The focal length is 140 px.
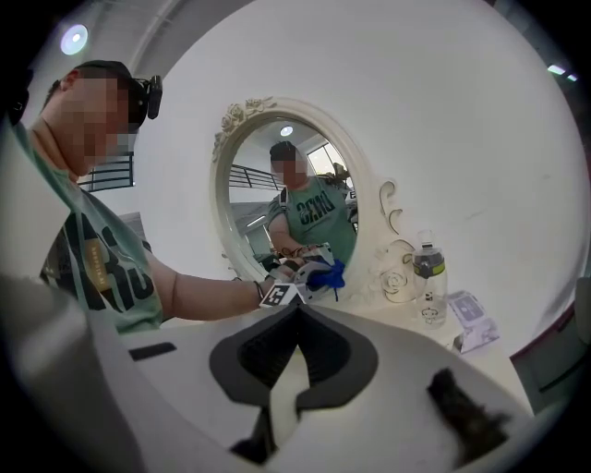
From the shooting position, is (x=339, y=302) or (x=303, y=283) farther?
(x=339, y=302)

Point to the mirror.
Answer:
(295, 195)

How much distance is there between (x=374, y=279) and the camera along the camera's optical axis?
318 mm

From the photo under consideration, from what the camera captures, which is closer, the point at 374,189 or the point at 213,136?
the point at 374,189

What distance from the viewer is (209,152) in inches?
16.81

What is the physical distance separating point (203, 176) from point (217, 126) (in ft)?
0.66

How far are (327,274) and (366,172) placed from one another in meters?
0.26

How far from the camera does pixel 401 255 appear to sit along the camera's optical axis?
0.920 ft

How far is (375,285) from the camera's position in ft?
1.05

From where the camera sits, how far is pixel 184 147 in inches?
19.13

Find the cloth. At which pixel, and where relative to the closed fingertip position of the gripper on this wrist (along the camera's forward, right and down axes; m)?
(330, 274), offset (0.233, 0.089, 0.042)

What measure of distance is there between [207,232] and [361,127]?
64.0 cm

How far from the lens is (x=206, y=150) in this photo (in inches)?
16.90

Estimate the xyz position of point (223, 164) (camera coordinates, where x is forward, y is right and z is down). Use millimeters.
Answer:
(433, -266, -259)

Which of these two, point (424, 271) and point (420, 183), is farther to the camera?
point (420, 183)

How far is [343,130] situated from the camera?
256mm

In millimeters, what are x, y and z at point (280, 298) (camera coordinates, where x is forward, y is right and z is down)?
(264, -34, 123)

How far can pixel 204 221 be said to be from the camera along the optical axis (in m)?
0.53

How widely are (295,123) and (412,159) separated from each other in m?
0.31
